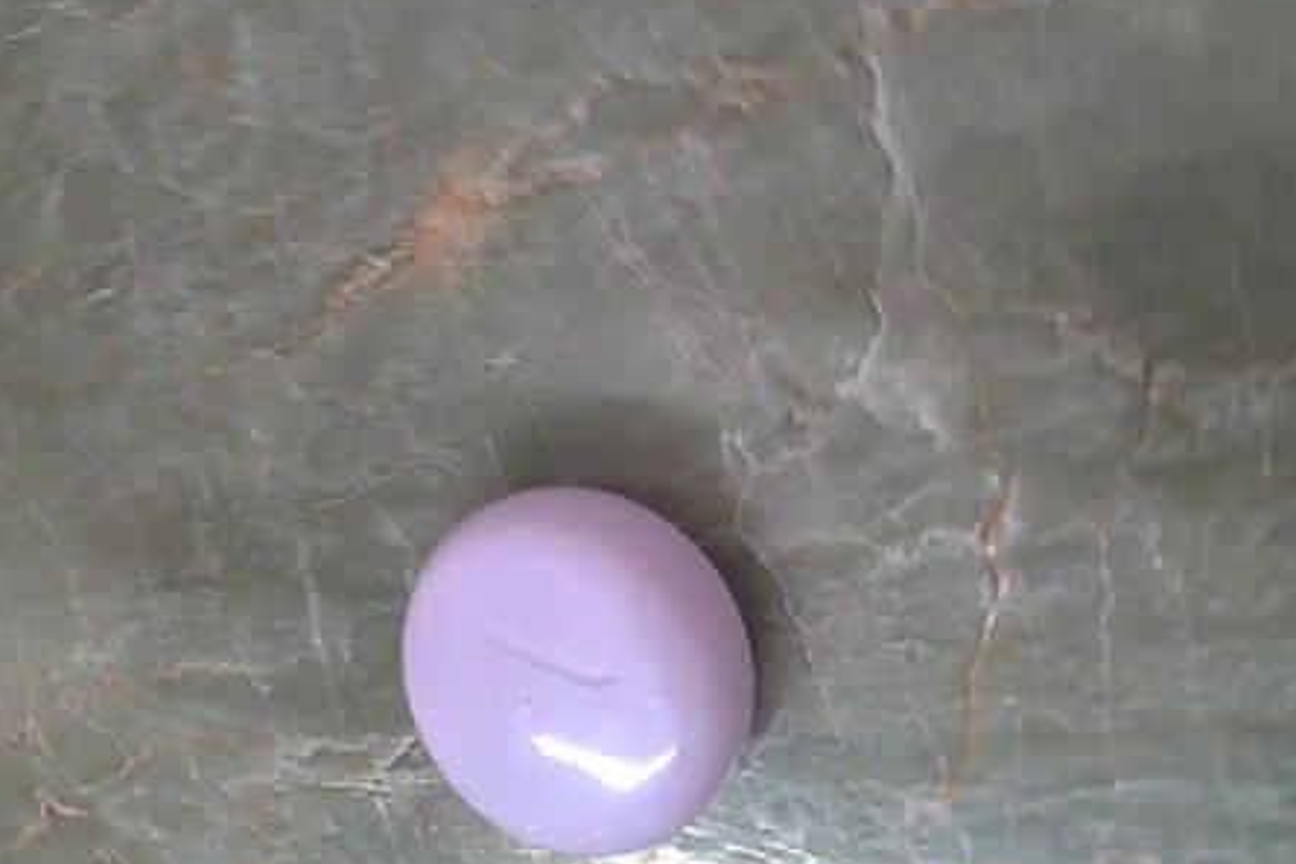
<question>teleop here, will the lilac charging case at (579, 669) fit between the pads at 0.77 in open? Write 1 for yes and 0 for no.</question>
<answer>0</answer>
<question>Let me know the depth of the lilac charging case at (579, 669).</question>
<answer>140 mm, roughly.</answer>
